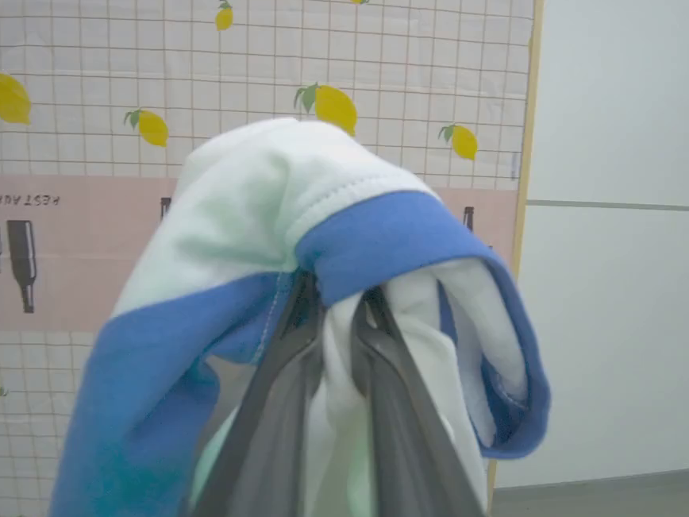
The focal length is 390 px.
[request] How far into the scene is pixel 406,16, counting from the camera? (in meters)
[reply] 0.427 m
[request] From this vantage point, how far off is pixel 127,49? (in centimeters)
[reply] 39.6 cm
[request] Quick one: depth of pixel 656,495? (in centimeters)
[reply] 121.0 cm
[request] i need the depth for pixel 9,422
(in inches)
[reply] 18.0 in
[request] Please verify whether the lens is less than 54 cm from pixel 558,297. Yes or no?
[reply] no
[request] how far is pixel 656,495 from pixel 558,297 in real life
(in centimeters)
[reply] 75.5 cm
